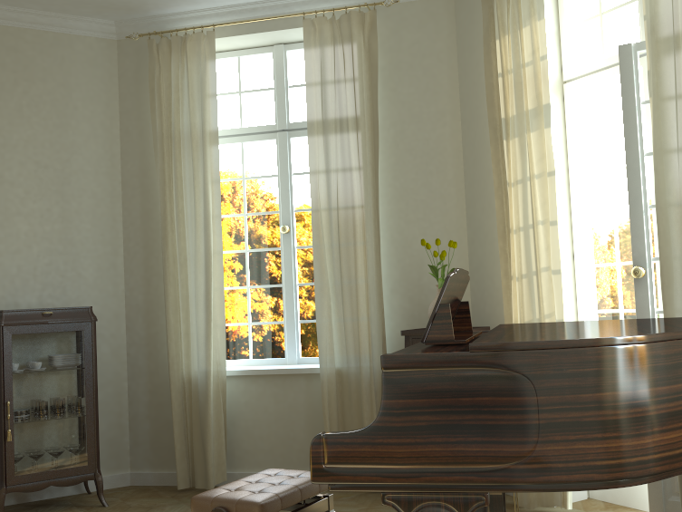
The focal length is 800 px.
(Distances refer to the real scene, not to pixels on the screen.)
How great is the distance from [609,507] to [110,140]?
14.7 ft

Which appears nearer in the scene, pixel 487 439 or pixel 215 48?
pixel 487 439

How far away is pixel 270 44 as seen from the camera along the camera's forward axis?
6.42m

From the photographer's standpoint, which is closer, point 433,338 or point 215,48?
point 433,338

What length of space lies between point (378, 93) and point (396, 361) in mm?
3687

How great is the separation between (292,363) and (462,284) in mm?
3091

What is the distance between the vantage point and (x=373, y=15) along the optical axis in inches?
226

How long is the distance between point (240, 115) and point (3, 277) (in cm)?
216

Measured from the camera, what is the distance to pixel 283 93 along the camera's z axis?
6.36 meters

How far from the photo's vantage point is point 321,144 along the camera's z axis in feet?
19.2

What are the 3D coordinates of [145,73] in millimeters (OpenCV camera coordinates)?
(-1537, -1432, 6365)

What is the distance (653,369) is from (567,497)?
2411mm

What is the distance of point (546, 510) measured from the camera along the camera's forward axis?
16.0 feet

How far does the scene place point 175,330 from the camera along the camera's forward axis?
19.7ft

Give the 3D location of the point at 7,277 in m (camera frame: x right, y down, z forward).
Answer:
(-2.42, 0.16, 5.91)

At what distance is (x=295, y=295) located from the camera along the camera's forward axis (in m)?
6.28

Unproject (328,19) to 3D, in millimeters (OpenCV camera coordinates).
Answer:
(-91, -1721, 5849)

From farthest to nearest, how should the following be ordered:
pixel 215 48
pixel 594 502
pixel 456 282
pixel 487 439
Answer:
pixel 215 48 > pixel 594 502 > pixel 456 282 > pixel 487 439

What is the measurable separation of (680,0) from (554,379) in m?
2.48

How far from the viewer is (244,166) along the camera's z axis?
645 centimetres

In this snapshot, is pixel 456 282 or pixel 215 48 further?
pixel 215 48

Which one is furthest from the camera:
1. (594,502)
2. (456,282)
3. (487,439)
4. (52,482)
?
(52,482)

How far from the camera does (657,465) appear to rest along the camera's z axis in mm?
2441
